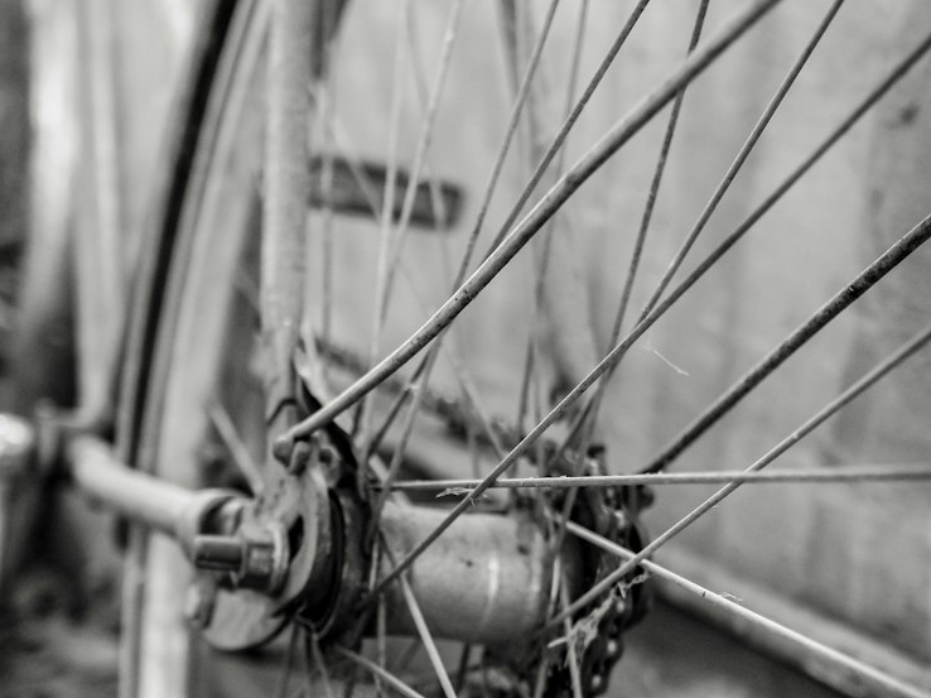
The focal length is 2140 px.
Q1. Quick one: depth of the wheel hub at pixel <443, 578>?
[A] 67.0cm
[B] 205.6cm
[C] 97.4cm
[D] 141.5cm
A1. A

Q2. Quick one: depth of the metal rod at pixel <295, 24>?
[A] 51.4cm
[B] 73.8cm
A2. B

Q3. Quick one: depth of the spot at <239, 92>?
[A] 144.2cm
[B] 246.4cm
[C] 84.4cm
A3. C

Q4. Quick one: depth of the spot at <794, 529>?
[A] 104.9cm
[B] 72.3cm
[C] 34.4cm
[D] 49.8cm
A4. B

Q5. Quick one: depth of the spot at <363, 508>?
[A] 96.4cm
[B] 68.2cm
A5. B

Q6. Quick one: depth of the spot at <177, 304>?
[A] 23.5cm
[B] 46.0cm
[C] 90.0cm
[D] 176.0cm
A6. C

